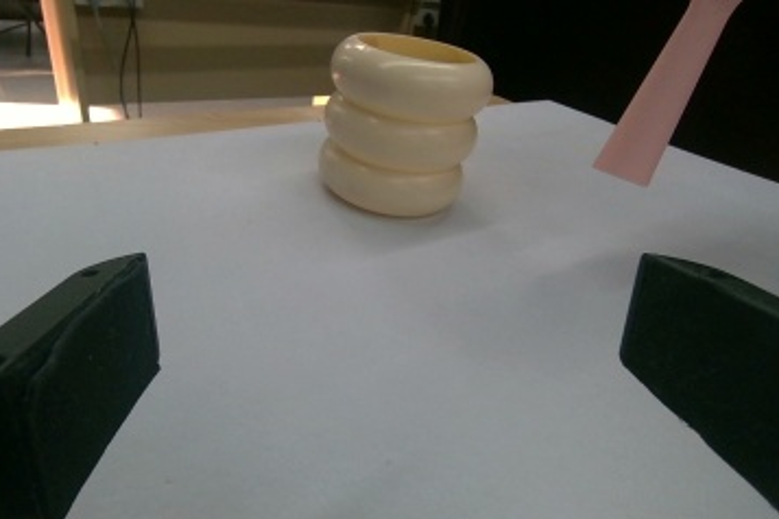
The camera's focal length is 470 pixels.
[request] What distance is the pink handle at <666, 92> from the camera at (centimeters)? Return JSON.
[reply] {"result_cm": 23.9}
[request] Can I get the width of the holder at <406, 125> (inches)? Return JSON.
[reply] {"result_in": 3.8}
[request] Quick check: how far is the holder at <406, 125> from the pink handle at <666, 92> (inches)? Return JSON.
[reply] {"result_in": 5.2}
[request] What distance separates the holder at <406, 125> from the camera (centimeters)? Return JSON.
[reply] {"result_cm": 27.9}
